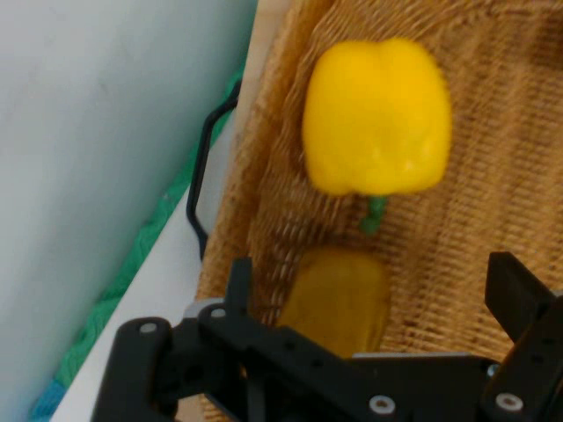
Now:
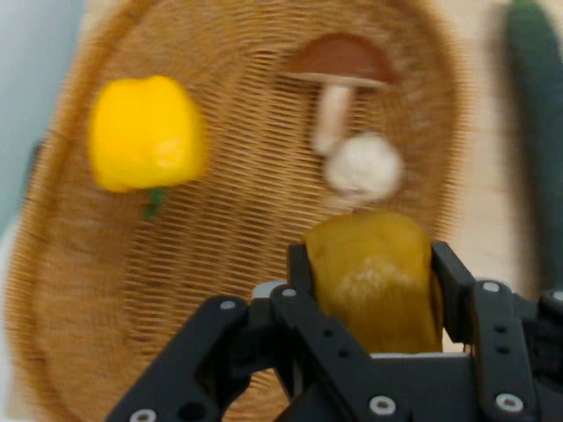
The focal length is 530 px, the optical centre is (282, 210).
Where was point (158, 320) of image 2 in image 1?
hidden
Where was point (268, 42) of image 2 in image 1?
out of view
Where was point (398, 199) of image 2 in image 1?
out of view
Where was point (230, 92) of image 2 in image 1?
[465, 64]
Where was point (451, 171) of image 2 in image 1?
out of view
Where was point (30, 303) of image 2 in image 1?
hidden
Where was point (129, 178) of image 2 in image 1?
[358, 178]
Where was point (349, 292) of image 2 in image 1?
out of view
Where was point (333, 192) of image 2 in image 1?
out of view
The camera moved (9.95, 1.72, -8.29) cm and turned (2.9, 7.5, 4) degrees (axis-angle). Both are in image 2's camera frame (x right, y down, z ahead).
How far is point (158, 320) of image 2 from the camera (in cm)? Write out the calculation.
In image 1: hidden, so can't triangulate
Depth ~ 37.4 cm
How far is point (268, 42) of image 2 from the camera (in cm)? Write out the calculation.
In image 1: out of view, so can't triangulate
Depth ~ 40.7 cm
